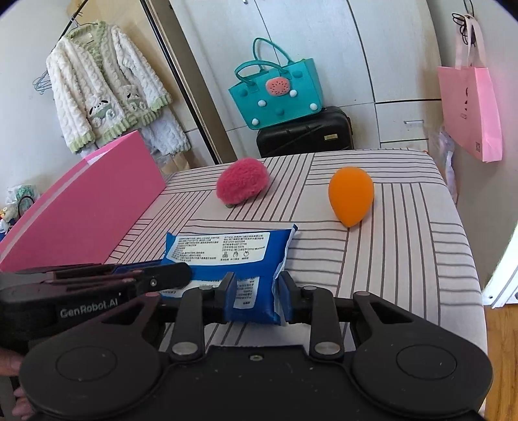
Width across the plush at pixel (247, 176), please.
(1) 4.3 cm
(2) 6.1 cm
2
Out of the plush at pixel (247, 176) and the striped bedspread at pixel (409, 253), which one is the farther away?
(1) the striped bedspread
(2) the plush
2
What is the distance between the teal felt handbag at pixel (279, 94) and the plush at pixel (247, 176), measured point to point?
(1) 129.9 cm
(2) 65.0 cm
2
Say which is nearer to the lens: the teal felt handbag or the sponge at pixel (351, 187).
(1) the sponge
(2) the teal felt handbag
1
